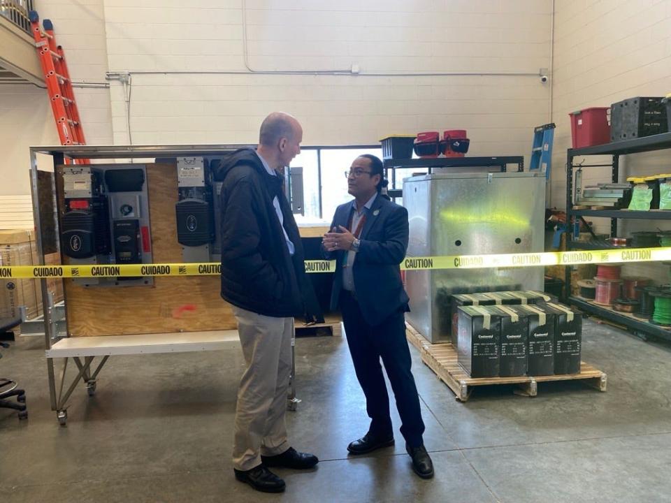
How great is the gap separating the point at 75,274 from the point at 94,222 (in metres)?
0.37

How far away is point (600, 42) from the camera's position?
614 centimetres

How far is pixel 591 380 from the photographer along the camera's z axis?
3.74 m

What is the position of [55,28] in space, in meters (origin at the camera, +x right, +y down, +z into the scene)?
(-3.71, -2.95, 6.40)

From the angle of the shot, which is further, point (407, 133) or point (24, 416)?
point (407, 133)

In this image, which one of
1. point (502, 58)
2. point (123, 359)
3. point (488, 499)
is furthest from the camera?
point (502, 58)

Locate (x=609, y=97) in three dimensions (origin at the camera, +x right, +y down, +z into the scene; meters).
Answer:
(3.39, -1.91, 5.98)

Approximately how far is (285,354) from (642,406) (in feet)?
8.55

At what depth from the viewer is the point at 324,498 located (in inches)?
93.9

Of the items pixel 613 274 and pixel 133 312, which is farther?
pixel 613 274

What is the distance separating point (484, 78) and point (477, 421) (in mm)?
5482

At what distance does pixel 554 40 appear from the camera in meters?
7.11

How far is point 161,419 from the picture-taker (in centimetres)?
332

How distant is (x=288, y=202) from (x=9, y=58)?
4.81 meters

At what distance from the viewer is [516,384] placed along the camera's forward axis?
368cm

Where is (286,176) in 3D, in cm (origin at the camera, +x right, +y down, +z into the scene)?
(-38, -58, 372)

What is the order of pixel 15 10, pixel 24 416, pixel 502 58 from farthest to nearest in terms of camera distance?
pixel 502 58
pixel 15 10
pixel 24 416

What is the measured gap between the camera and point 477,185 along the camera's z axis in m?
4.35

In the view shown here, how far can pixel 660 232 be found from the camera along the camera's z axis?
4.98 meters

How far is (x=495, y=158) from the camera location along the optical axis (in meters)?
6.29

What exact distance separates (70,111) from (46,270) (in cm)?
412

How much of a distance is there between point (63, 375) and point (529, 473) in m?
3.05

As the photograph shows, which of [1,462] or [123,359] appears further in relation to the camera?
[123,359]
